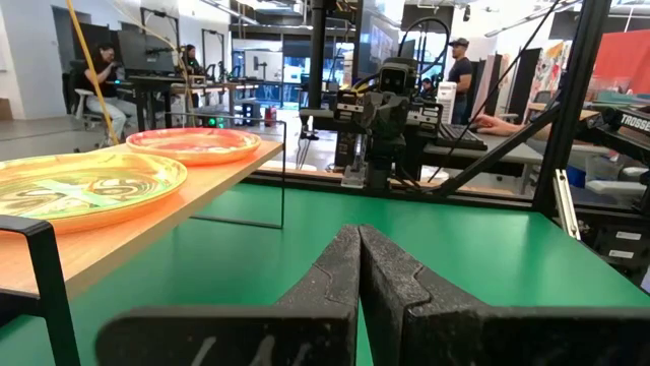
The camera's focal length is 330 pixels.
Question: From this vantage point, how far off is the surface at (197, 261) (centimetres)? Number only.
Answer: 44.8

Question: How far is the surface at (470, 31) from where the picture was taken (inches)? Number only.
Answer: 182.4

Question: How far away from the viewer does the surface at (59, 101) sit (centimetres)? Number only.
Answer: 458.0

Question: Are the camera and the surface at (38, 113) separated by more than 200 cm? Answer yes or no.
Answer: Yes.

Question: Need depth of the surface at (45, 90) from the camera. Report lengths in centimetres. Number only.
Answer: 443.2

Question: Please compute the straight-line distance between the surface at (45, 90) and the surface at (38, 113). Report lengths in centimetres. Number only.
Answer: 32.0

